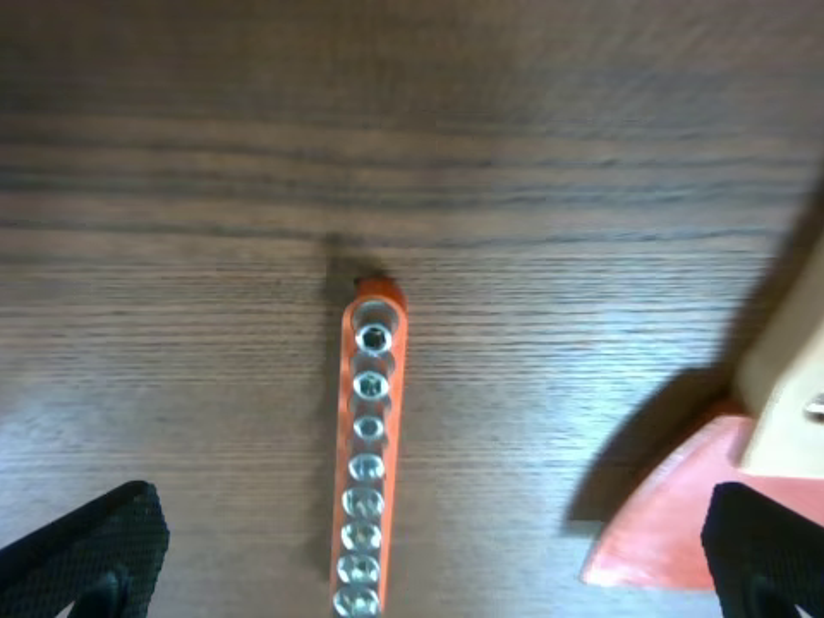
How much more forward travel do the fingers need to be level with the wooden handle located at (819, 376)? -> 5.3 cm more.
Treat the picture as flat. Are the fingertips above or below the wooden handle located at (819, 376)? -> In the picture, the fingertips are below the wooden handle located at (819, 376).
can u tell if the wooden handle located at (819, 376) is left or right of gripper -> Right, as far as I can tell.
